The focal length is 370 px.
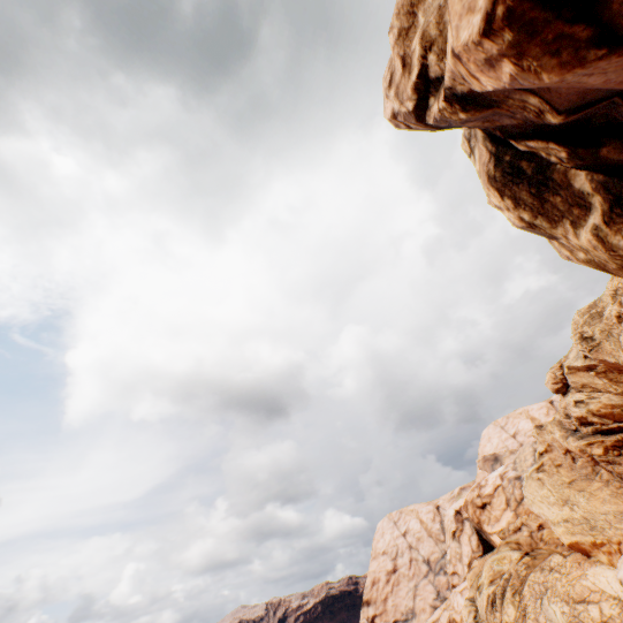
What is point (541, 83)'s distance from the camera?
13.1 feet

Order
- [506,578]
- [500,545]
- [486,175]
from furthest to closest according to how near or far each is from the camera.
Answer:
[500,545] > [506,578] > [486,175]

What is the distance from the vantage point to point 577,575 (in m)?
41.5

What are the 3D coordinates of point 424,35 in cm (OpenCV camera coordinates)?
(213, -511, 692)

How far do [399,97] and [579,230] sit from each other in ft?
15.9

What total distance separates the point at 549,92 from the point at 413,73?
3314mm

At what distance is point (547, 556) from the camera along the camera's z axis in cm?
4832

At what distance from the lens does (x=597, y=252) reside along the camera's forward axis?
7353 mm

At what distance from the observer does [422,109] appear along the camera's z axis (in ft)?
25.6

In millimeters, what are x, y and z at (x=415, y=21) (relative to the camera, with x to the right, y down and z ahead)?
(2094, -5739, 7417)

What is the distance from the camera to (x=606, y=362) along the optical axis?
2898 centimetres

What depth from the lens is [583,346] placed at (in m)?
30.1

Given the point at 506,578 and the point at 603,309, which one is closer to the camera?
the point at 603,309

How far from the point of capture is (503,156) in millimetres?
8679

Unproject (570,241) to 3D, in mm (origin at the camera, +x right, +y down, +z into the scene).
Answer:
(5741, -1535, 7897)

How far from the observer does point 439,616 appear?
64963 mm

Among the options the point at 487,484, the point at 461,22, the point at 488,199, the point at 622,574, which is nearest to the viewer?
the point at 461,22

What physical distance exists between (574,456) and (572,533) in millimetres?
9566

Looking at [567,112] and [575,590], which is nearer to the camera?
[567,112]

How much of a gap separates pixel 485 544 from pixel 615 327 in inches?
2336

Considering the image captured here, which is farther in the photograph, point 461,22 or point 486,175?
point 486,175

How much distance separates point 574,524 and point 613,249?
52.4 meters

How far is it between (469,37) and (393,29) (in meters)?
4.82
